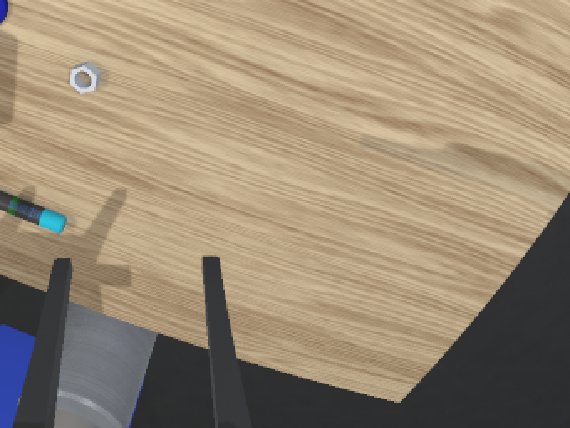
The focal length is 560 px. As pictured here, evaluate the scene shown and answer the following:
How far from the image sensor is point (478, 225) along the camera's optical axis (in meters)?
0.294

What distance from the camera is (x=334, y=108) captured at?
25.9cm

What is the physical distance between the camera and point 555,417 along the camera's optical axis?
171.2 centimetres

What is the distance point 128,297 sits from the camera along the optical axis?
337 mm

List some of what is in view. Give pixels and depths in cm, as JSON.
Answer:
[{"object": "nut", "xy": [81, 83], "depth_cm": 25.2}]

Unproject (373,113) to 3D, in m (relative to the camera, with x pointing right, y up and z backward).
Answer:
(0.042, 0.046, -0.259)

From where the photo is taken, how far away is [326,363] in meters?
0.363

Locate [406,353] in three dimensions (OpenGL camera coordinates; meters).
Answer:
(0.080, -0.090, -0.355)

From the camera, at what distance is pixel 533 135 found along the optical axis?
0.262m

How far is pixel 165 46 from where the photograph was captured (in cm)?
24.3

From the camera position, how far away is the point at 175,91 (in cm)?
25.6
